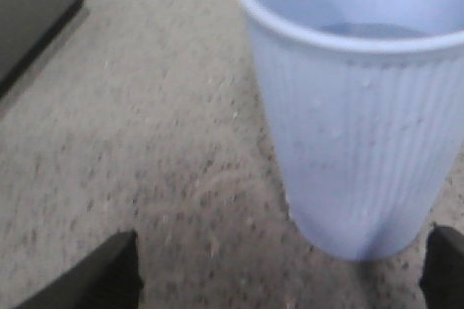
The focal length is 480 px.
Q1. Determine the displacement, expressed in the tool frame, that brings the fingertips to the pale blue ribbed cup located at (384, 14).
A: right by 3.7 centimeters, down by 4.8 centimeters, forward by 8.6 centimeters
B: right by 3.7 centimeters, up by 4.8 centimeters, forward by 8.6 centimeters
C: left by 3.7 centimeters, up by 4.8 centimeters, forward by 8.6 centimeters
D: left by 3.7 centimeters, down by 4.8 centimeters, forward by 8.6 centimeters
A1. B

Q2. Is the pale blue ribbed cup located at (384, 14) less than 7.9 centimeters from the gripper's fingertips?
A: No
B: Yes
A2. A

